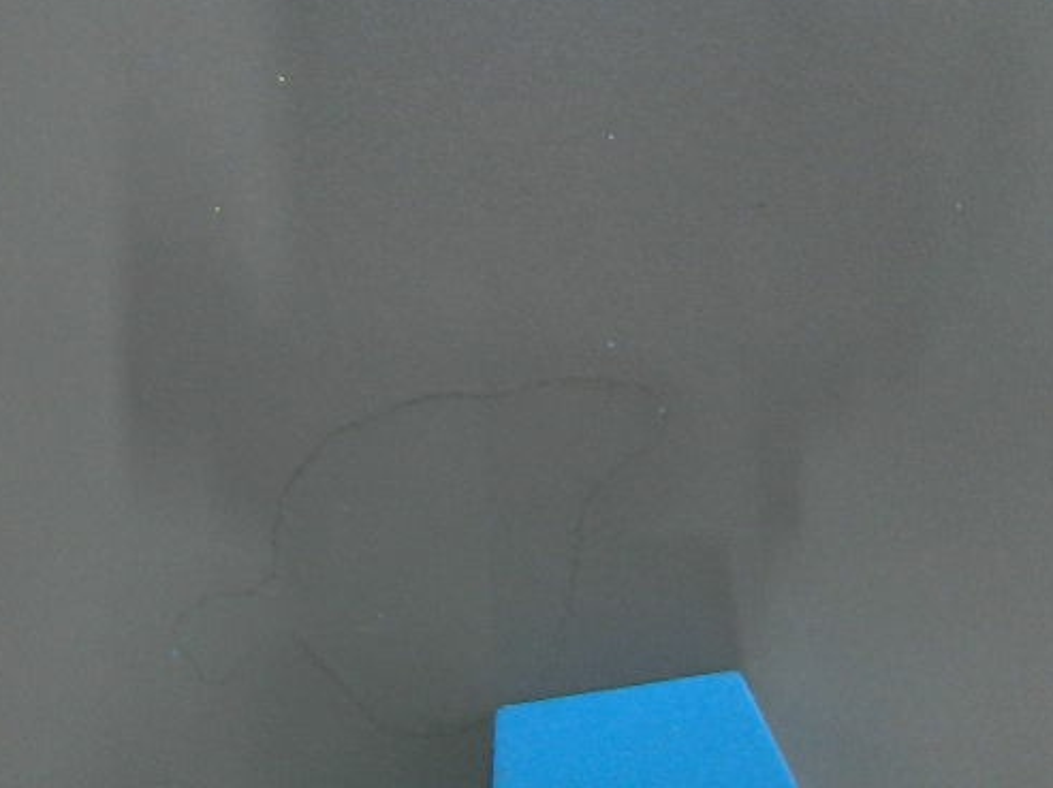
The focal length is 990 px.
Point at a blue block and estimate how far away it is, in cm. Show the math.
Location: (690, 733)
Opposite edges: (496, 730), (767, 730)
Span in pixels = 767 - 496 = 271 px
Physical span ≈ 5.1 cm
Depth = focal length * physical span / span in pixels = 990 * 5.1 / 271 = 18.6 cm
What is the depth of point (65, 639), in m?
0.203
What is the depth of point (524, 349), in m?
0.199
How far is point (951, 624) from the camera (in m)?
0.201
